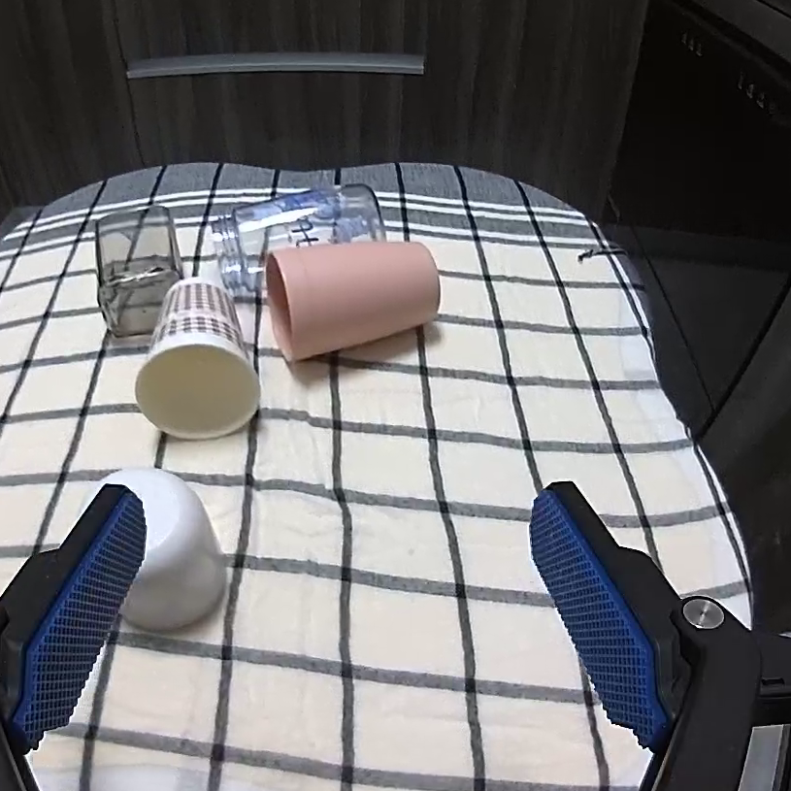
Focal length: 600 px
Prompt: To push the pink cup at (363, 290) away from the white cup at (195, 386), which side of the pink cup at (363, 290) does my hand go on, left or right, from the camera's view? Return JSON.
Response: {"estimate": "left"}

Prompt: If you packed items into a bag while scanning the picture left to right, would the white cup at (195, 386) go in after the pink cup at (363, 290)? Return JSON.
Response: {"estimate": "no"}

